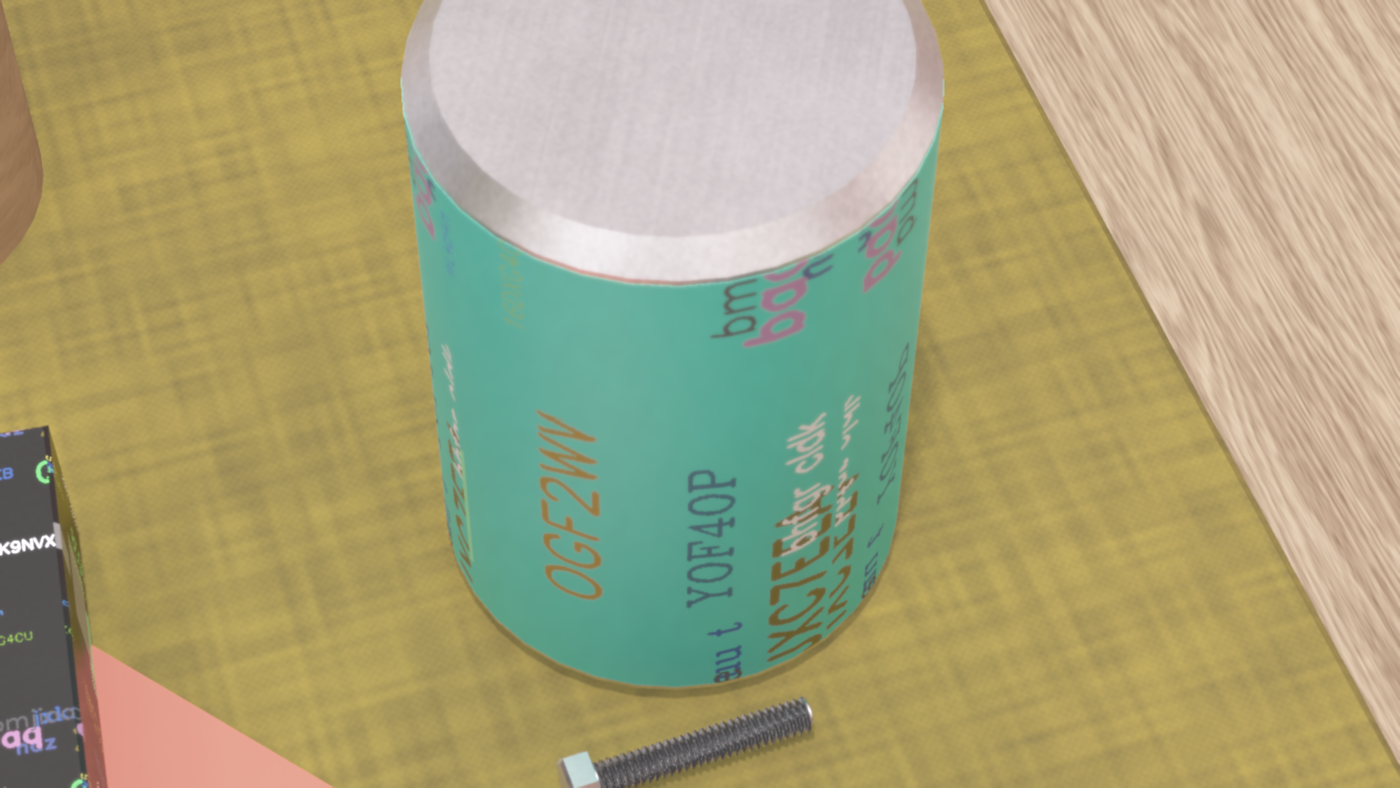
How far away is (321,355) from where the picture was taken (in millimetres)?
503

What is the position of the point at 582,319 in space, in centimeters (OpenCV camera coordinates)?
(-1.6, -1.0, 38.7)

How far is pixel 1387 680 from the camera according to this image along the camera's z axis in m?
1.19

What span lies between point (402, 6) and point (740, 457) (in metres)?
0.17

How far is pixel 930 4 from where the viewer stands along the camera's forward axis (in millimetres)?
555

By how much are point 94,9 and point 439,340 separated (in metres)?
0.16

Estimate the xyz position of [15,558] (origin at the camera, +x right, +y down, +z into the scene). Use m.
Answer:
(-0.103, 0.025, 0.439)

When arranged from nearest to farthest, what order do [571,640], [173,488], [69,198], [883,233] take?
1. [883,233]
2. [571,640]
3. [173,488]
4. [69,198]

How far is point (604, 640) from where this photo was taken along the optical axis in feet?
1.48

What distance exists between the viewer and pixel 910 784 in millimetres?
454

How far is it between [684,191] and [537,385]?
0.04m

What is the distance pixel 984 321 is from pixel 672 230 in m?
0.14

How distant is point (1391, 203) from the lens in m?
1.35

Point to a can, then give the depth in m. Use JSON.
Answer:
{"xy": [672, 314], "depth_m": 0.383}

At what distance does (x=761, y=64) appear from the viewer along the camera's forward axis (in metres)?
0.40

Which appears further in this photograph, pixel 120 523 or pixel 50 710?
pixel 120 523

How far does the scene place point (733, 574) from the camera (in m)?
0.43

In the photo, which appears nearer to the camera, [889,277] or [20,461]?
[889,277]
